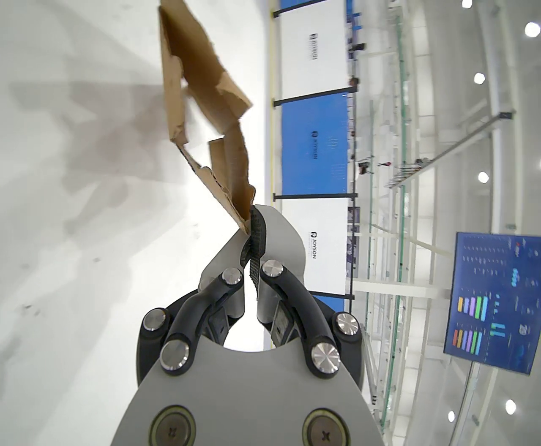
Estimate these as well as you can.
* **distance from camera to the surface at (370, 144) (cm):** 425.7
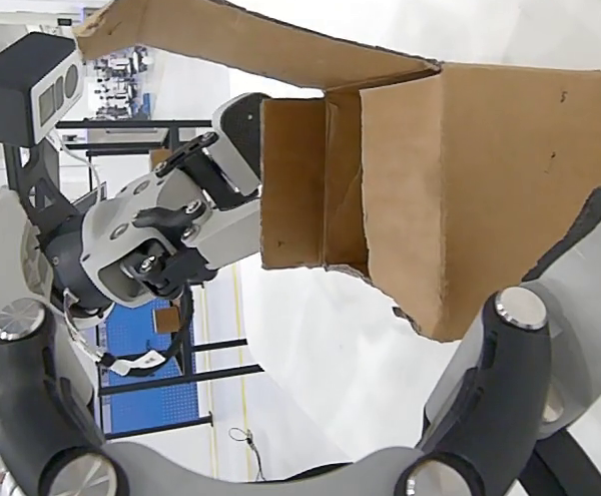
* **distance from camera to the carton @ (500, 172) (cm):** 14.1
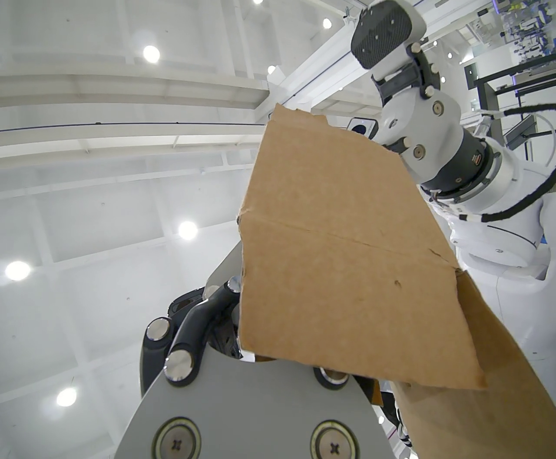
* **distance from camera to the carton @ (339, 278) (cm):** 6.2
